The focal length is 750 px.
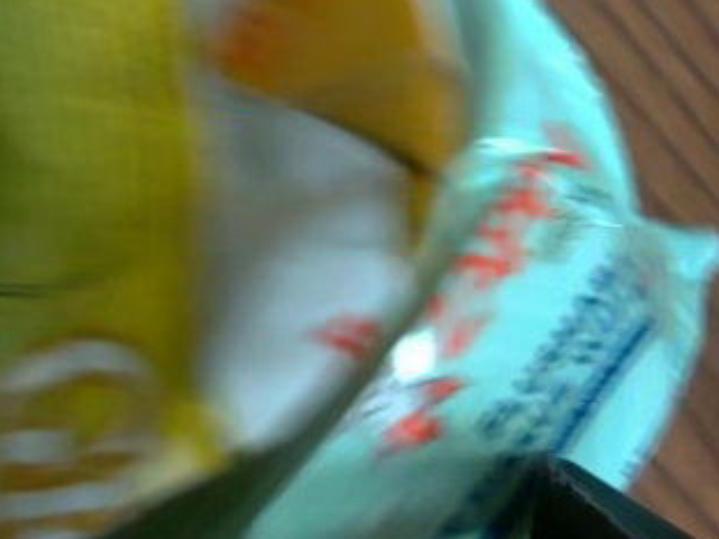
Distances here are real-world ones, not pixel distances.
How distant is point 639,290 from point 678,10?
2.59 inches

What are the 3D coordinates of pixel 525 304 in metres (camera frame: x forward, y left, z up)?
(0.095, -0.020, -0.004)

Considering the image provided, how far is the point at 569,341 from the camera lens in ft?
0.328

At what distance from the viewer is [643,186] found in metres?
0.149

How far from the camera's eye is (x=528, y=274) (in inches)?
3.76

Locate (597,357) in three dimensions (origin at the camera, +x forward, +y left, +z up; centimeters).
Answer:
(10.4, -3.0, -1.1)

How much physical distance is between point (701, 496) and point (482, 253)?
0.361ft

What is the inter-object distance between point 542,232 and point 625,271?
0.052 feet

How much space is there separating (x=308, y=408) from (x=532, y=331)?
0.031 metres

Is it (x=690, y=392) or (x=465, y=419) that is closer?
(x=465, y=419)

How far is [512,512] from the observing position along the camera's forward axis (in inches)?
4.01

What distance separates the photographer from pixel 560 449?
0.340 ft

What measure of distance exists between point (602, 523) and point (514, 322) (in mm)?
24

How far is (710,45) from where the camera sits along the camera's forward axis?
150 mm

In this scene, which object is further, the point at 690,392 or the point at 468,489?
the point at 690,392

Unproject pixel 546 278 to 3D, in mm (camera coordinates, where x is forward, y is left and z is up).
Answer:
(97, -23, -1)

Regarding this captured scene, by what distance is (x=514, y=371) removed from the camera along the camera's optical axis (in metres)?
0.095

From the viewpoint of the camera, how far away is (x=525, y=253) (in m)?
0.096

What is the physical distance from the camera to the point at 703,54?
0.150 metres
